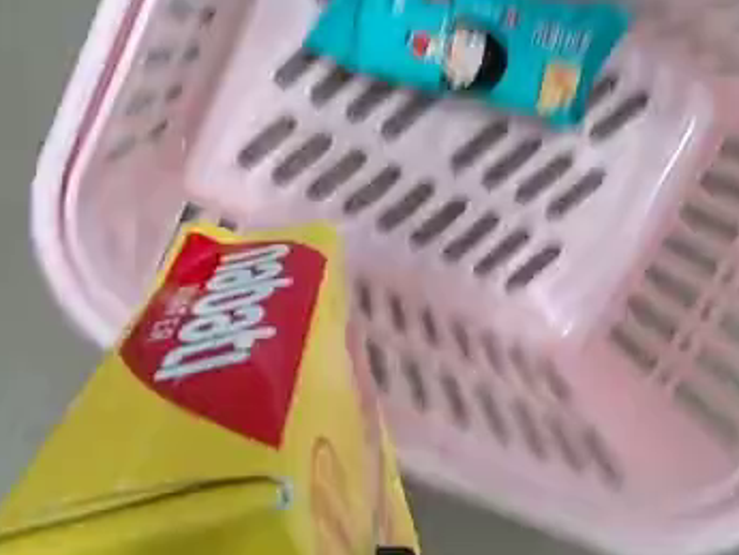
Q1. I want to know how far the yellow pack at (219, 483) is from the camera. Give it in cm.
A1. 8.4cm

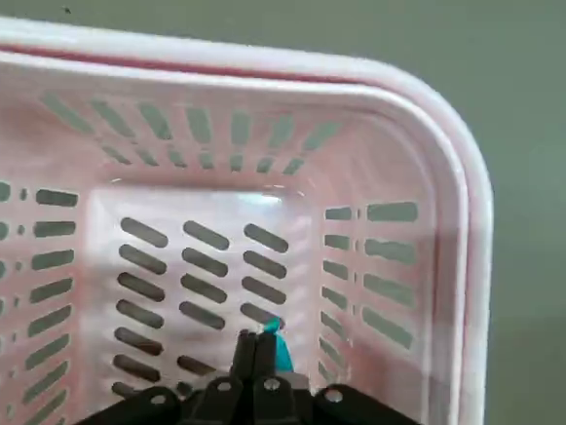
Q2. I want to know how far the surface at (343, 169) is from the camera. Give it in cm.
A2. 18.9cm

